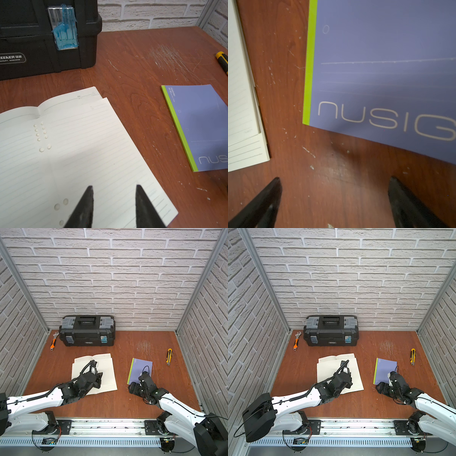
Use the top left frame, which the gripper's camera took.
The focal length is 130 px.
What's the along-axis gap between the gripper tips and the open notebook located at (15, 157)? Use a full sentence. Ignoring sideways offset, the open notebook located at (15, 157) is ahead of the fingertips along the gripper's pointing direction by 10.2 cm.
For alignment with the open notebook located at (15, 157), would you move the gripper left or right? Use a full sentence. To center on the open notebook located at (15, 157), the arm must translate left.
